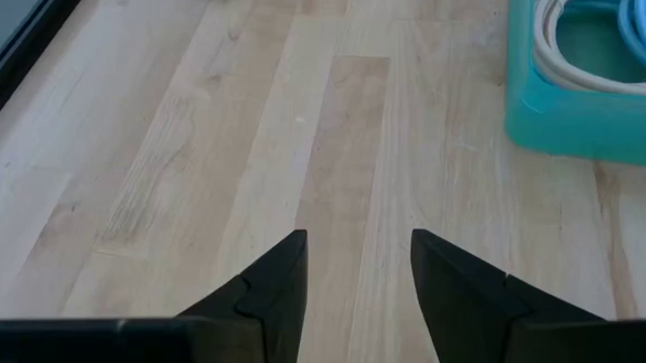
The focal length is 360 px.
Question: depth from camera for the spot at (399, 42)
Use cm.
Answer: 30.1 cm

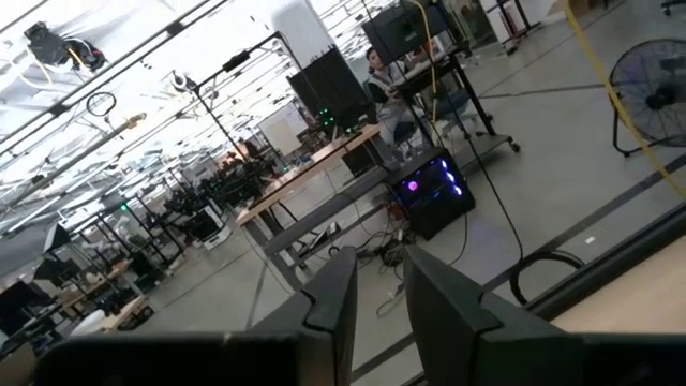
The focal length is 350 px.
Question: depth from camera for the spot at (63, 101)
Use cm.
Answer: 367.0 cm

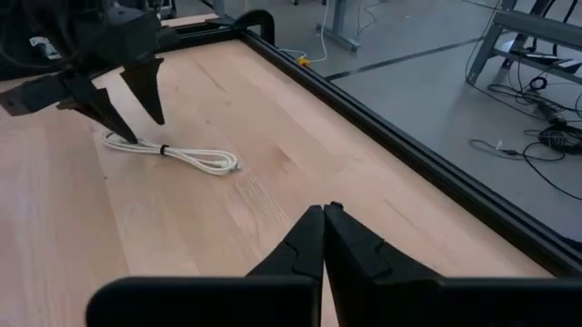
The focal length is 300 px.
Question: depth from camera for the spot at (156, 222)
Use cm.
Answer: 27.3 cm

